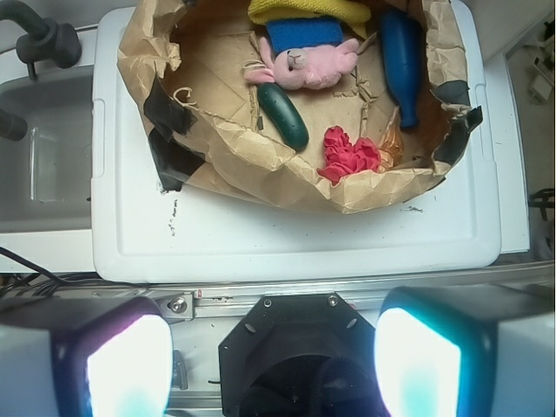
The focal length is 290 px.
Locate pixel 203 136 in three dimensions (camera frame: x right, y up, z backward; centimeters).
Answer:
(-3.6, 4.5, -17.1)

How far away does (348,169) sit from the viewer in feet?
0.77

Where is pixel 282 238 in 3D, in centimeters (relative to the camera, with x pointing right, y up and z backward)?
(1.8, -2.4, -27.3)

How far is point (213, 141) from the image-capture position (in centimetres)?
16.9

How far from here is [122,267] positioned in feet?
0.91

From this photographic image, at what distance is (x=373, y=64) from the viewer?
10.64 inches

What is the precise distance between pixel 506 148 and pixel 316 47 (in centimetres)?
21.6

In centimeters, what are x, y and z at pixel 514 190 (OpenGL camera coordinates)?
(25.4, 2.2, -27.0)

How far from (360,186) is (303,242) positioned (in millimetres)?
114

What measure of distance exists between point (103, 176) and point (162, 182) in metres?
0.06

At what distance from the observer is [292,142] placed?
0.875ft

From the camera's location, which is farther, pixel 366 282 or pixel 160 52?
pixel 366 282

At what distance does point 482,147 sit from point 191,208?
29.4 centimetres

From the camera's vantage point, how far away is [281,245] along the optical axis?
27.2cm

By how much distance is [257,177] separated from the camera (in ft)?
0.57

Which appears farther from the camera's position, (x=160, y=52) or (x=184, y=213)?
(x=184, y=213)

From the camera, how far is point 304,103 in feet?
0.91

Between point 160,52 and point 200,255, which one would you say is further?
point 200,255

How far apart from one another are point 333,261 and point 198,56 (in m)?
0.24

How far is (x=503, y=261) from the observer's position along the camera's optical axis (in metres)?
0.27

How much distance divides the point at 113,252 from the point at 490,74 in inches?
16.74
